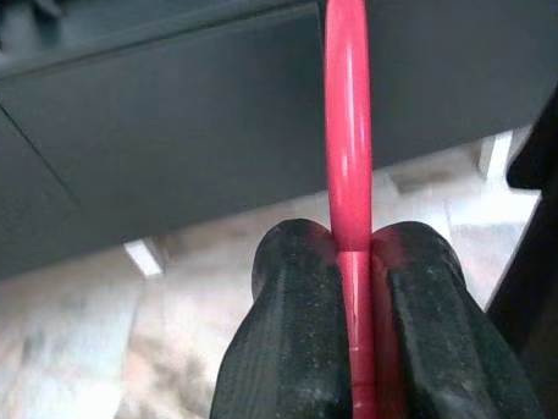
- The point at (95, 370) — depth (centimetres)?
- It's roughly 93.8 cm from the lens.
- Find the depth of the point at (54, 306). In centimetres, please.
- Around 104.1 cm.
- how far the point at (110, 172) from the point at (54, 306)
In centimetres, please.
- 48.1 cm
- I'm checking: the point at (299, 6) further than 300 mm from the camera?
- yes
